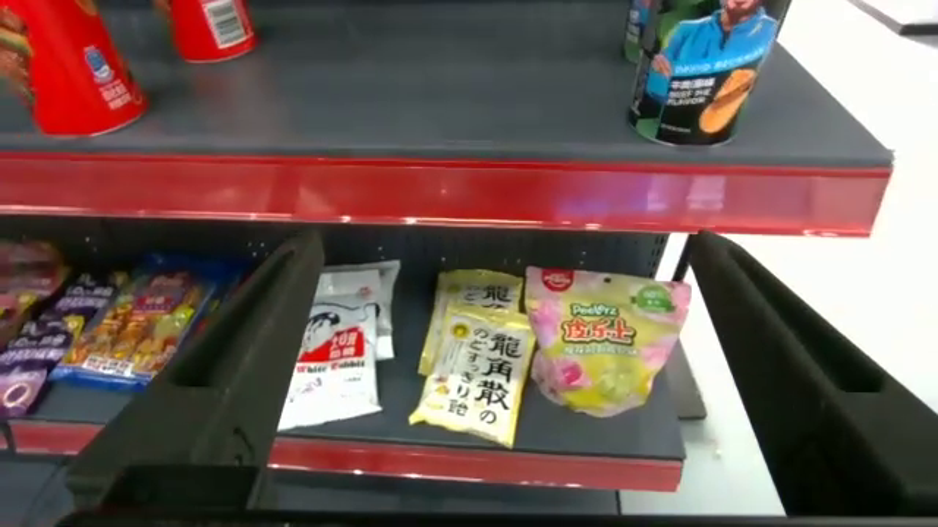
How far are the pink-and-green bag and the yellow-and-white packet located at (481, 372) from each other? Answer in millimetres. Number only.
172

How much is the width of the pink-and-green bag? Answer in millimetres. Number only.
153

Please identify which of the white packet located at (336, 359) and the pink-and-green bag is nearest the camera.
pink-and-green bag

